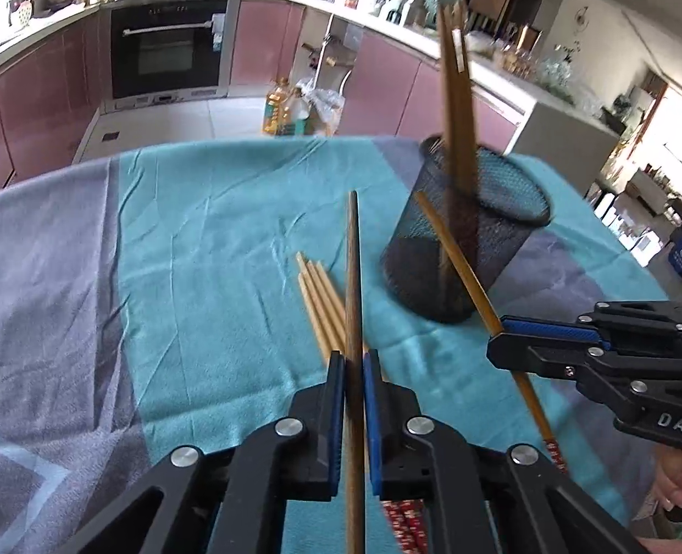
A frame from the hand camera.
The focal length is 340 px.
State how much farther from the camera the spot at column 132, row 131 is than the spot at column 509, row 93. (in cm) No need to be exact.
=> 95 centimeters
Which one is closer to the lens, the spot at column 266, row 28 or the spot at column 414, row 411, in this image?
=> the spot at column 414, row 411
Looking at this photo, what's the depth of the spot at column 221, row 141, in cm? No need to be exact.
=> 28 centimeters
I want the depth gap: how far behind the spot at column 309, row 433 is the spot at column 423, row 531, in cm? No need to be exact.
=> 4 centimeters
